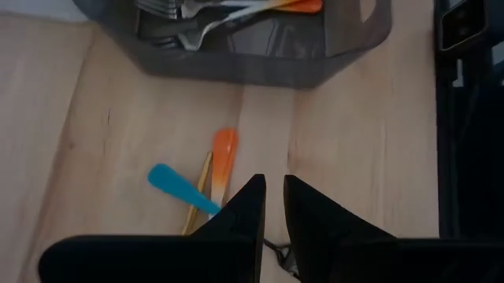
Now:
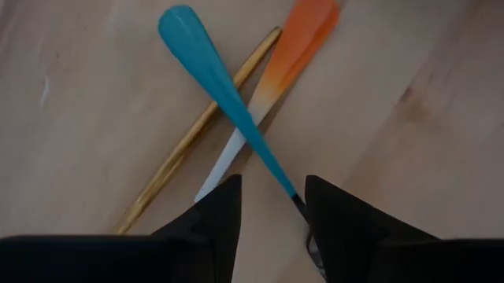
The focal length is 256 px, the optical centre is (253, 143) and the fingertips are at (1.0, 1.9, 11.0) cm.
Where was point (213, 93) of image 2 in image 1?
[189, 201]
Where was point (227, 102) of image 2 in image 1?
[200, 202]
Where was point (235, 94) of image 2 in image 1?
[202, 196]
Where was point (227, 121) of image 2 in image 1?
[202, 212]
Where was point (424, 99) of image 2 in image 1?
[298, 154]
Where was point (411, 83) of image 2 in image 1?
[288, 150]
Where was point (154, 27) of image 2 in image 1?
[141, 177]
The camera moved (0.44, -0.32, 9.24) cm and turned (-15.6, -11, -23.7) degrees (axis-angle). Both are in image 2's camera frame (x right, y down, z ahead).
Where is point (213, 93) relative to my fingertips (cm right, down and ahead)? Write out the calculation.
Match in image 1: (189, 201)
Lens distortion: small
Corrected for the turn = (189, 201) rotated by (15.6, 11, 23.7) degrees = (236, 112)
Shift in x = 236 - 213 = 23 px
Pixels from centre = 236 - 253 = -17 px
Depth = (focal length * move right - pixels from centre * move ahead) / shift = (256 * 0.44 - (-17) * 9.24) / 23 = (112.64 - (-157.08)) / 23 = 269.72 / 23 = 11.7 cm
Right of the camera = (x - centre x) * depth / focal length = (213 - 253) * 11.7 / 256 = -1.8 cm
Down from the camera = (y - centre y) * depth / focal length = (93 - 143) * 11.7 / 256 = -2.3 cm
From the fingertips = (right, down, depth) - fingertips = (-1.8, -2.3, 11.7) - (1.0, 1.9, 11.0) = (-2.8, -4.2, 0.7) cm
Would closing now pinch that exact spot? no
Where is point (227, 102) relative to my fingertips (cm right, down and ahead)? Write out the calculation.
Match in image 1: (200, 202)
Lens distortion: small
Corrected for the turn = (200, 202) rotated by (15.6, 11, 23.7) degrees = (245, 117)
Shift in x = 245 - 227 = 18 px
Pixels from centre = 245 - 253 = -8 px
Depth = (focal length * move right - pixels from centre * move ahead) / shift = (256 * 0.44 - (-8) * 9.24) / 18 = (112.64 - (-73.92)) / 18 = 186.56 / 18 = 10.4 cm
Right of the camera = (x - centre x) * depth / focal length = (227 - 253) * 10.4 / 256 = -1.1 cm
Down from the camera = (y - centre y) * depth / focal length = (102 - 143) * 10.4 / 256 = -1.7 cm
From the fingertips = (right, down, depth) - fingertips = (-1.1, -1.7, 10.4) - (1.0, 1.9, 11.0) = (-2.1, -3.6, -0.6) cm
Would closing now pinch that exact spot? no
